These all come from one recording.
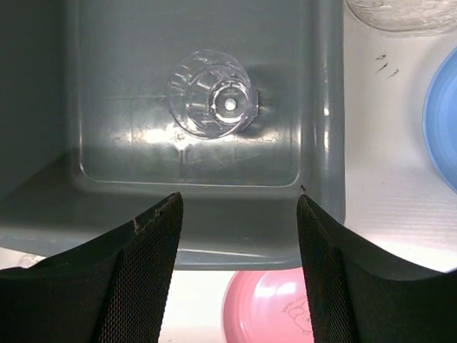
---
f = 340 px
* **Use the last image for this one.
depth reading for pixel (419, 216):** 359 millimeters
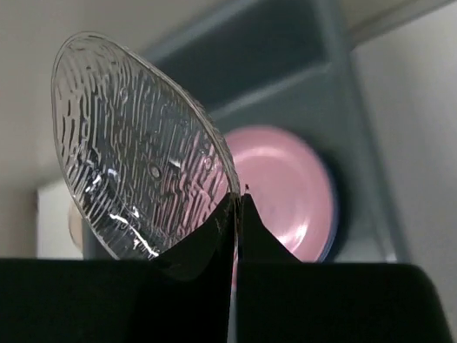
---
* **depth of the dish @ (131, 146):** 180 millimeters
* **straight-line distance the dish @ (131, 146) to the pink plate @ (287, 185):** 267 millimeters
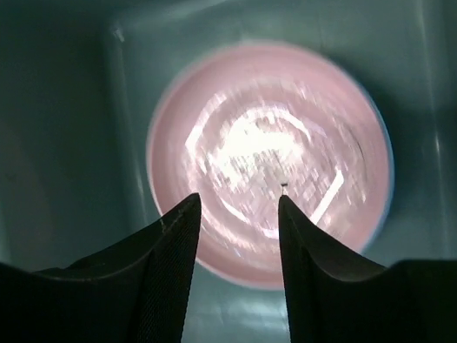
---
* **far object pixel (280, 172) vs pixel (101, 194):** Pixel (101, 194)
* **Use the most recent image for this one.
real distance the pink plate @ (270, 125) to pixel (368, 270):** 216 millimeters
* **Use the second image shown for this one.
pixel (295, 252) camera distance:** 398 millimeters
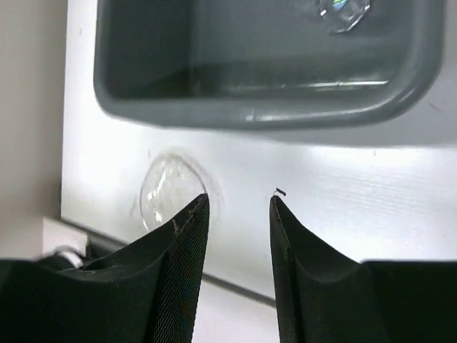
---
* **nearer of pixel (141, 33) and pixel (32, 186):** Pixel (141, 33)
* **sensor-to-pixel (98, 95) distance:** 411 millimeters
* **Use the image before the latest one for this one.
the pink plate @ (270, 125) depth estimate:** 278 millimeters
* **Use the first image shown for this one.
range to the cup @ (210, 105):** 407 millimeters
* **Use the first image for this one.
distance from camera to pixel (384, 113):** 360 millimeters
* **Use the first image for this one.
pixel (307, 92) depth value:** 375 millimeters
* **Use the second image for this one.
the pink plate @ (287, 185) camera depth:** 414 millimeters
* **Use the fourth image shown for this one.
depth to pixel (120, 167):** 641 millimeters
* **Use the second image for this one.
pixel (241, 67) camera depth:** 438 millimeters
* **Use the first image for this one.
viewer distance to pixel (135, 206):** 402 millimeters
